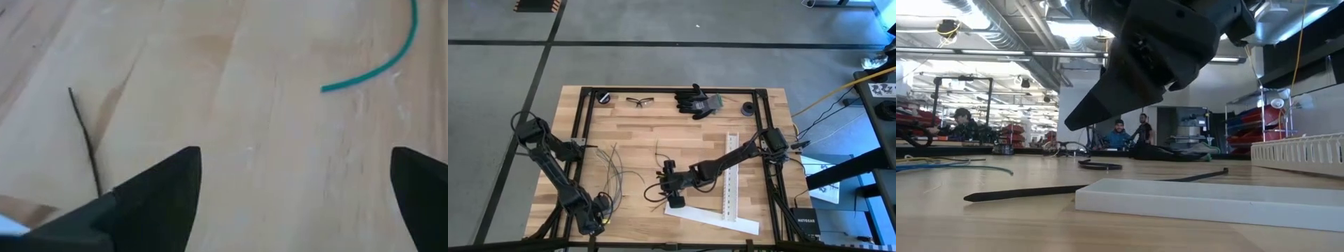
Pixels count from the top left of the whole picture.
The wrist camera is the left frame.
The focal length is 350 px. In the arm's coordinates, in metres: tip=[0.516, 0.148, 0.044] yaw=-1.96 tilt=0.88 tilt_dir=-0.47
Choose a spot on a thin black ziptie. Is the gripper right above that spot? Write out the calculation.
Thin black ziptie: pixel (89, 146)
Where the gripper would land: (279, 206)
Error right in the picture ≈ -0.086 m
Error up in the picture ≈ 0.022 m
Picture right, in the arm's axes = (cos(yaw), sin(yaw)) = (cos(-1.96), sin(-1.96)) = (-0.379, -0.925)
Picture up, in the arm's axes = (-sin(yaw), cos(yaw)) = (0.925, -0.379)
Move = error right × picture right + error up × picture up = -0.086 × (-0.379, -0.925) + 0.022 × (0.925, -0.379) = (0.053, 0.071) m
Goal = tip + move = (0.516, 0.148) + (0.053, 0.071) = (0.569, 0.219) m
Length of the move = √(0.053² + 0.071²) = 0.089 m
Lined up (within 0.02 m)? 0.089 ≥ 0.02, so no
